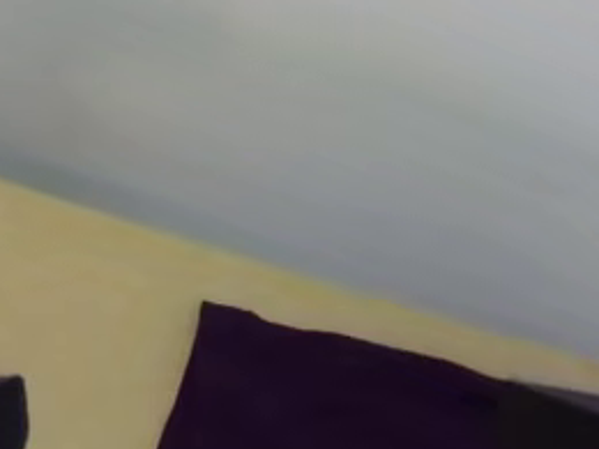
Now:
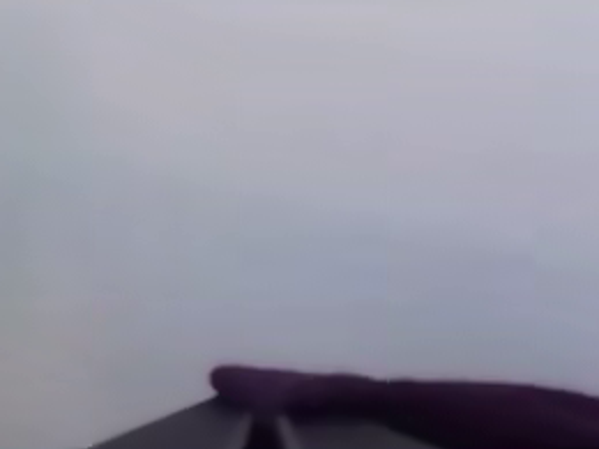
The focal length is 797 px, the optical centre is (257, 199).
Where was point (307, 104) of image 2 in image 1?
out of view
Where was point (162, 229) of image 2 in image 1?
out of view
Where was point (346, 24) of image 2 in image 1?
out of view
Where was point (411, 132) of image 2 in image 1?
out of view
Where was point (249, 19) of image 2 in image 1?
out of view
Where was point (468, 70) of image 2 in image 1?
out of view
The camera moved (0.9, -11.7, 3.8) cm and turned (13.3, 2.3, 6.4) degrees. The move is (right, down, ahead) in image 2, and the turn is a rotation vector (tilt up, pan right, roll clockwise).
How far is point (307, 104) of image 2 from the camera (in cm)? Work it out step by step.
Match in image 1: out of view, so can't triangulate
Depth ≈ 39.5 cm
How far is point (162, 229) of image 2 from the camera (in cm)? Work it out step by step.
Match in image 1: out of view, so can't triangulate
Depth ≈ 43.7 cm
